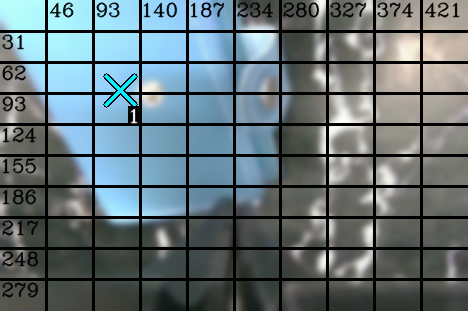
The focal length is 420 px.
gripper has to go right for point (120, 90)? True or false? false
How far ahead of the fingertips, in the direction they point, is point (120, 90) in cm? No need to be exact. 2
